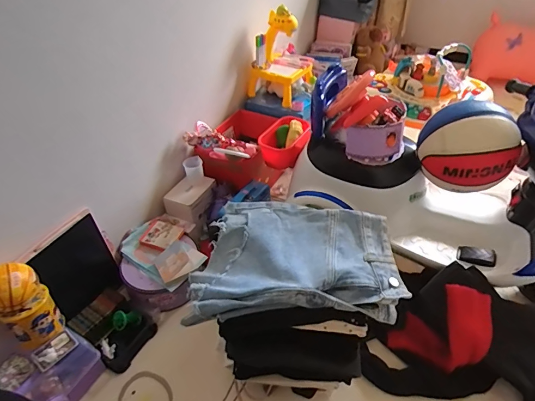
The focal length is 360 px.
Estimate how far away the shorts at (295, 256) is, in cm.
65.5
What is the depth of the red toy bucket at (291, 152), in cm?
108.0
